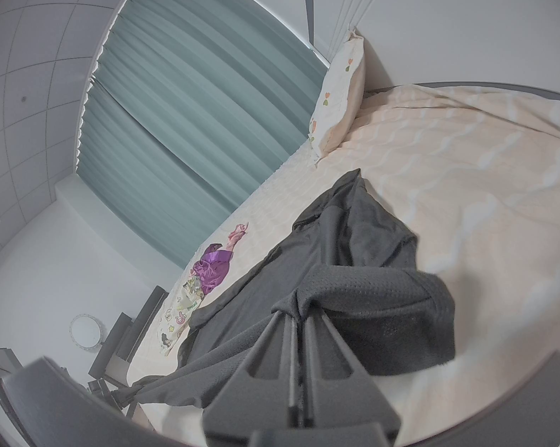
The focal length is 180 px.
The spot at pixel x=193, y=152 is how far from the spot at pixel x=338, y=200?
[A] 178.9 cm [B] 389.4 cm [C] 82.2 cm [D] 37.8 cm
A
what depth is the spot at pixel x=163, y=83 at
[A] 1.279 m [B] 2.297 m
A
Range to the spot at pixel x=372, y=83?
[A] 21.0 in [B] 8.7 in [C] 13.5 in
A
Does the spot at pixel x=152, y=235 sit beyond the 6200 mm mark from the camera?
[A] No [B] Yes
A
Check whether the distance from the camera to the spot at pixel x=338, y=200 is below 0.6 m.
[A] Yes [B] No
A
